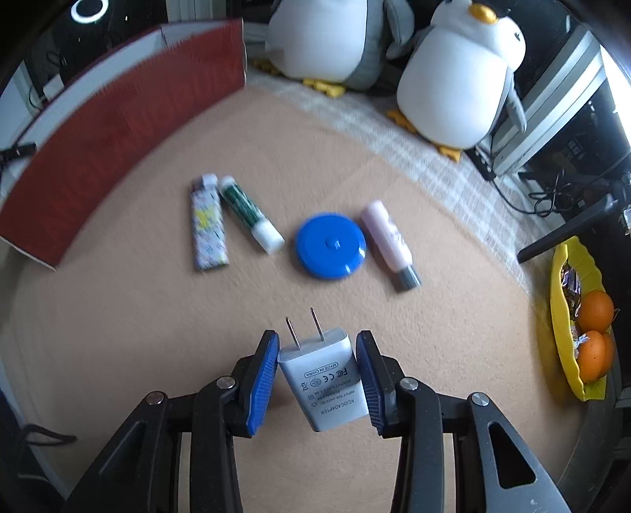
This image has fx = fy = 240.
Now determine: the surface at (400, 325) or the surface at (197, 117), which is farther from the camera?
surface at (197, 117)
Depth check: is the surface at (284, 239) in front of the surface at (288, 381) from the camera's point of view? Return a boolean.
false
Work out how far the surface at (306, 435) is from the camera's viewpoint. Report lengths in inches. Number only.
5.6
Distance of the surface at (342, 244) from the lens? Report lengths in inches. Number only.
6.8
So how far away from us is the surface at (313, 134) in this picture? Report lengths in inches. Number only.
8.7
